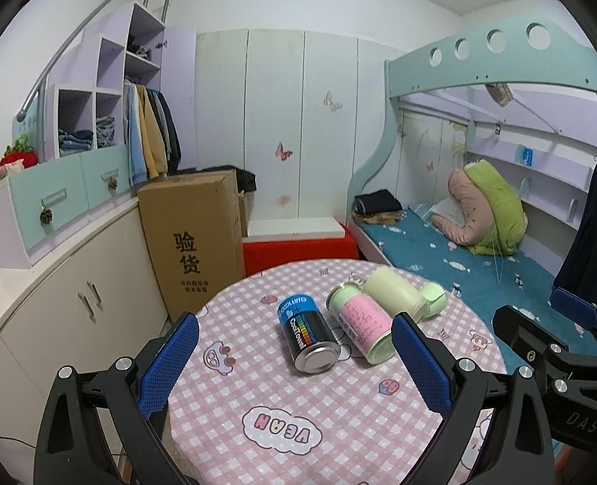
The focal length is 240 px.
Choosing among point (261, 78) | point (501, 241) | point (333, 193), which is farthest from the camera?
point (333, 193)

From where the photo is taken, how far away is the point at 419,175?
1.786 meters

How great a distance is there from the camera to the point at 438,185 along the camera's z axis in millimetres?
1836

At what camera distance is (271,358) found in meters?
0.329

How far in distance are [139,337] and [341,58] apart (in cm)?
210.8

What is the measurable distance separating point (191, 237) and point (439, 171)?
77.52 inches

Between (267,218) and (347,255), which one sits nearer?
(347,255)

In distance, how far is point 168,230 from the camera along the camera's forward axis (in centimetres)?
100.5

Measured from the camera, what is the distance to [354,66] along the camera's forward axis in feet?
4.541

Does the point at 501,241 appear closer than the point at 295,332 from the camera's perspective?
No

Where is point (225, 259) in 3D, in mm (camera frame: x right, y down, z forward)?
(-348, 82, 1112)

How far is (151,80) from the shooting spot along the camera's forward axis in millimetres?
1148

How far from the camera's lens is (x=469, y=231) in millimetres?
1234

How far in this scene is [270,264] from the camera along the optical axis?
4.943 ft

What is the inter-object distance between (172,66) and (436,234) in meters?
2.160

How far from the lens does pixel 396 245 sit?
1328 millimetres

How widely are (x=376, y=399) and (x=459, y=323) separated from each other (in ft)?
0.784

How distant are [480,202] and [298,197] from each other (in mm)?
1287

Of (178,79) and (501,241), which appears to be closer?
(501,241)

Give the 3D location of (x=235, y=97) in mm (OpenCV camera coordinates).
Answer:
(-429, -996, 1404)

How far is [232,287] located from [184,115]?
56.07 inches

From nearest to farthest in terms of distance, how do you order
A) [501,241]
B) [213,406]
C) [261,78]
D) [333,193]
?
[213,406]
[501,241]
[261,78]
[333,193]

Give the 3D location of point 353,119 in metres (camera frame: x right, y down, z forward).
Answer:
(0.399, -0.896, 1.564)
